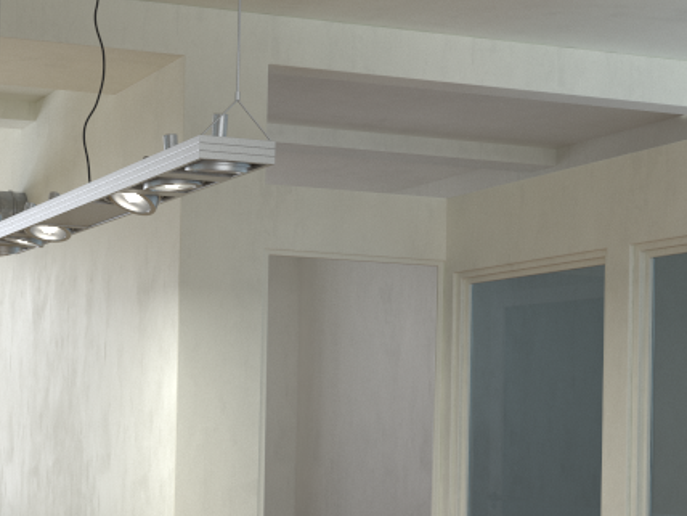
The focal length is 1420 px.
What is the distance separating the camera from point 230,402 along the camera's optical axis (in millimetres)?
8599

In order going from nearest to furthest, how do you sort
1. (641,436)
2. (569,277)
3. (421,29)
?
(641,436)
(569,277)
(421,29)

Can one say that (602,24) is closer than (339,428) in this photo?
Yes

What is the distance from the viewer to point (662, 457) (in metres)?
7.90

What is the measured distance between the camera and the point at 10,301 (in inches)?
441

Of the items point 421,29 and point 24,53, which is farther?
point 421,29

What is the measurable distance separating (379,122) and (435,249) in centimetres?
290

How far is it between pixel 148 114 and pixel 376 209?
4.94ft

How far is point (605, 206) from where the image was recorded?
8292mm

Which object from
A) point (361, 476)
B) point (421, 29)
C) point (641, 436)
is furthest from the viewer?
point (361, 476)

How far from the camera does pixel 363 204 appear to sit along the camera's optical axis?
9189 millimetres

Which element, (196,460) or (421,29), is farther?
(421,29)

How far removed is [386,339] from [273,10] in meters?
6.85

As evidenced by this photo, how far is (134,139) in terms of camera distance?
9244 millimetres

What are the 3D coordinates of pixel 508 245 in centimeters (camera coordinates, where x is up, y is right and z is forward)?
(6, 90, 895)

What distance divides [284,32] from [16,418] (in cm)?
380

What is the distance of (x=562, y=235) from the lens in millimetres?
8557

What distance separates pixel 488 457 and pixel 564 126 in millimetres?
4144

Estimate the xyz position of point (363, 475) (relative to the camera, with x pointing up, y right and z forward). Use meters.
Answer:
(-2.25, 0.21, 15.44)

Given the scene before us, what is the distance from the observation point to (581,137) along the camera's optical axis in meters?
12.9

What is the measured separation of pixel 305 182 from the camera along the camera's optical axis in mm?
14742

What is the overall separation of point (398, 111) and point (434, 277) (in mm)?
3272

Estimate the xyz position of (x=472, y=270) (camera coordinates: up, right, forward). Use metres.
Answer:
(-0.09, 0.74, 9.24)
